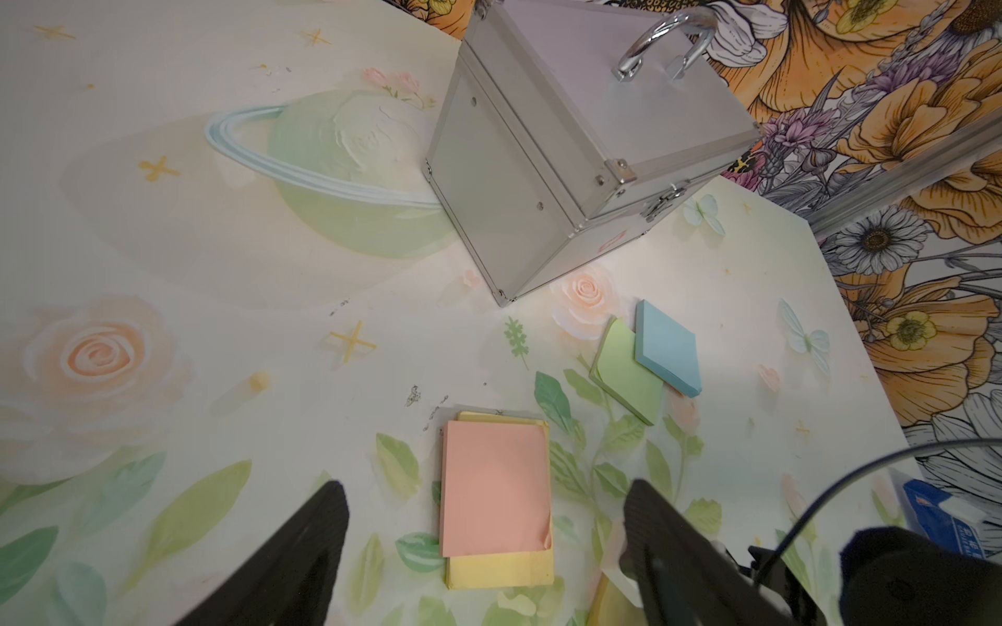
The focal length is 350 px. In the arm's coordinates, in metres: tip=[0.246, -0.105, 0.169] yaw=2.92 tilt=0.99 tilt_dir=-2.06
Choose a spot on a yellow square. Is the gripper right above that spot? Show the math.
Yellow square: pixel (499, 569)
Going straight down, the gripper lands at: (396, 496)
Error right in the image: about 0.070 m
Error up in the image: about -0.042 m
Image right, in the arm's axes = (cos(yaw), sin(yaw)) = (cos(2.92), sin(2.92)) = (-0.976, 0.220)
Image up, in the arm's axes = (-sin(yaw), cos(yaw)) = (-0.220, -0.976)
Move = error right * image right + error up * image up = 0.070 * (-0.976, 0.220) + (-0.042) * (-0.220, -0.976) = (-0.059, 0.056) m
Goal = tip + move = (0.246, -0.105) + (-0.059, 0.056) = (0.187, -0.049) m
Distance to move = sqrt((-0.059)^2 + 0.056^2) = 0.081 m
Lined up (within 0.02 m)? 0.081 >= 0.02, so no
